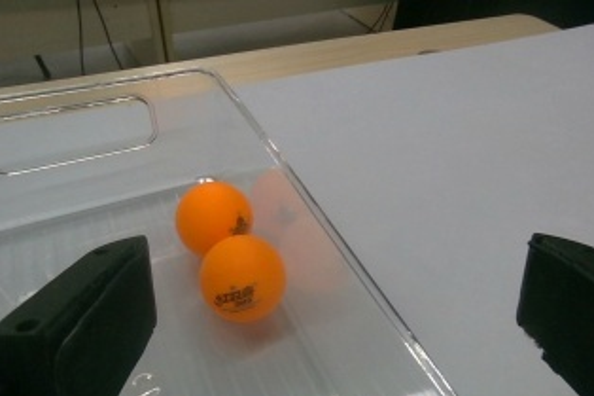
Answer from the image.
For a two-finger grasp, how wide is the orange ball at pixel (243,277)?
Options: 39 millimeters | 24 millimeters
39 millimeters
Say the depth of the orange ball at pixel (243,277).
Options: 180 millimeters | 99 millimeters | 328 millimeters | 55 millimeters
180 millimeters
